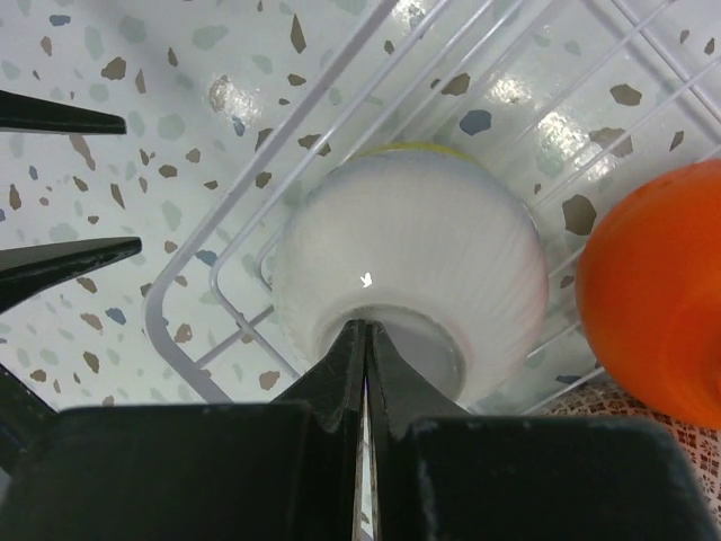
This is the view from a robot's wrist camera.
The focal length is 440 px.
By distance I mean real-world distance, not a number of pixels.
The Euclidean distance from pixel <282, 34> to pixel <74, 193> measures 19 centimetres.
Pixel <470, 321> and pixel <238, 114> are 19 centimetres apart.
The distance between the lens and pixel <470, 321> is 15 centimetres.
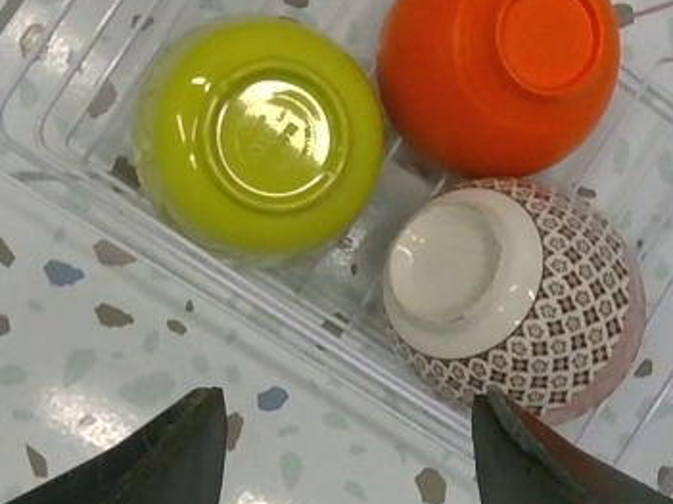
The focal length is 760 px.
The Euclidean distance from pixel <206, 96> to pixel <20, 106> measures 13 centimetres.
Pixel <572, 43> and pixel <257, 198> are 14 centimetres apart.
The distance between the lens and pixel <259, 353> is 38 centimetres.
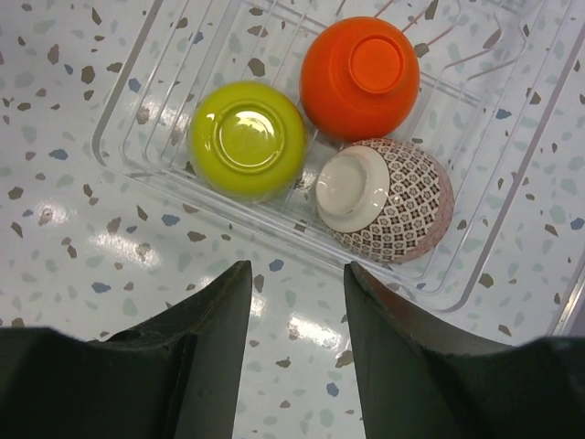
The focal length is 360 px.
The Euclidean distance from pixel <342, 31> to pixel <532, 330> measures 37 centimetres.
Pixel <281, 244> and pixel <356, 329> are 26 centimetres apart.
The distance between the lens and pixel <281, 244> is 38 centimetres.
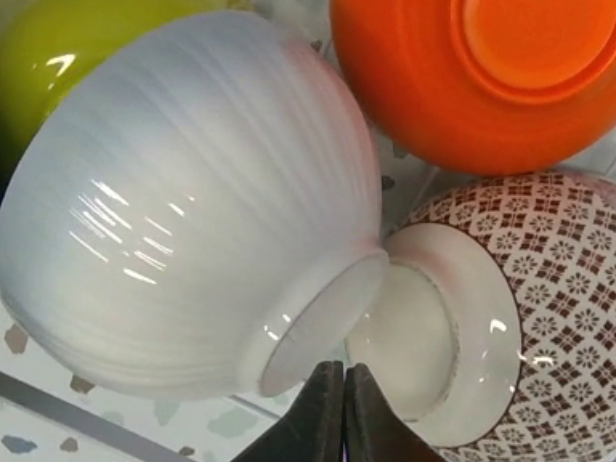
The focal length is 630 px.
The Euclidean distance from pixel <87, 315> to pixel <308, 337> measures 5 centimetres.
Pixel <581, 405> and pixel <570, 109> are 9 centimetres apart.
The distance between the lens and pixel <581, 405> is 18 centimetres.
